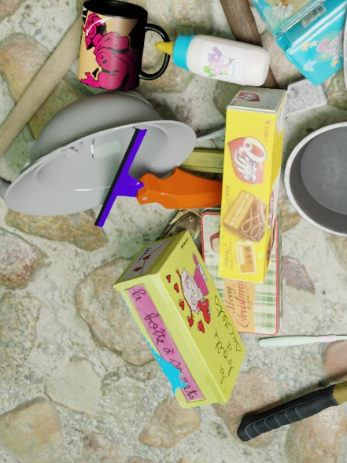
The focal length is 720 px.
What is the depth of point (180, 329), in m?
0.97
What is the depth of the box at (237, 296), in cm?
106.1
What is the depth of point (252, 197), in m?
0.89
